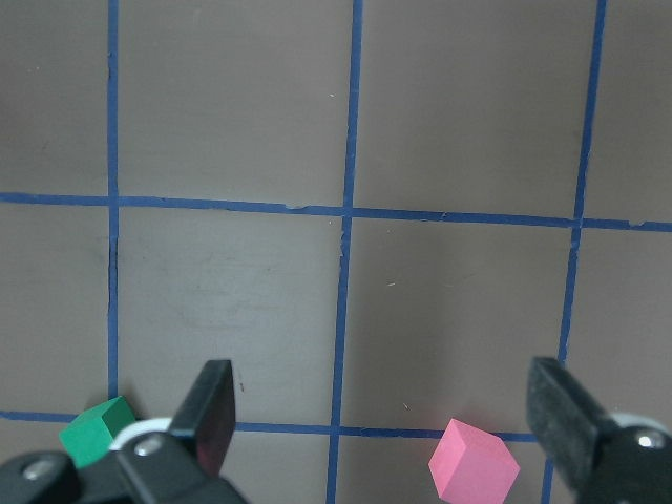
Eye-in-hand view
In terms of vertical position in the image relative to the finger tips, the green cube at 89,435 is further down.
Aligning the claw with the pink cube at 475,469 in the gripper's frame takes 10.8 cm to the right and 23.4 cm down.
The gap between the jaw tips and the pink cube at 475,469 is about 37.6 cm.
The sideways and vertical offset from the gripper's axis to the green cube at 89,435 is 26.2 cm to the left and 20.0 cm down.
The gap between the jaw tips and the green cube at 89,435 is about 42.7 cm.
